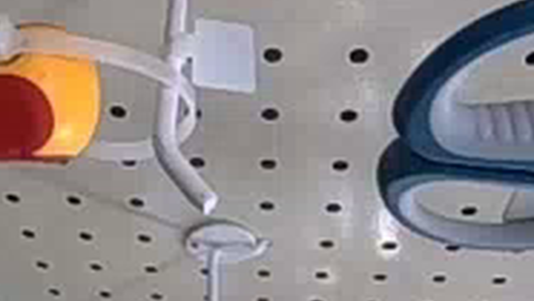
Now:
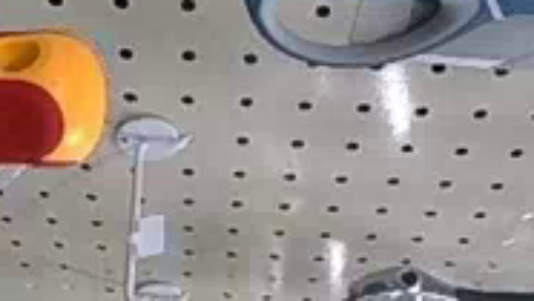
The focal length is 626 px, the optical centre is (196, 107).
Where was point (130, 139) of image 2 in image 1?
[202, 244]
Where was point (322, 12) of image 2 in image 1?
hidden
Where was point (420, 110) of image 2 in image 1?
out of view
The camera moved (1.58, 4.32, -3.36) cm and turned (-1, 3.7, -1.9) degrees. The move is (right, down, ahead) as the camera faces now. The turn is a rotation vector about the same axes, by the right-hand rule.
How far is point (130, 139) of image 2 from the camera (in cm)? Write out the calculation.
Match in image 1: (202, 244)
Lens distortion: small
Corrected for the turn = (202, 244) rotated by (1, -3.7, 1.9) degrees = (157, 232)
Parallax in y = 232 - 139 = 93 px
Pixels from centre = 232 - 107 = 125 px
Depth = (focal length × move down - pixels from centre × move ahead) / parallax = (626 × 4.32 - 125 × (-3.36)) / 93 = (2704.32 - (-420)) / 93 = 3124.32 / 93 = 33.6 cm
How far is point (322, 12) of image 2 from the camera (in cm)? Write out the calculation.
Match in image 1: hidden, so can't triangulate
Depth by eye ≈ 27.1 cm
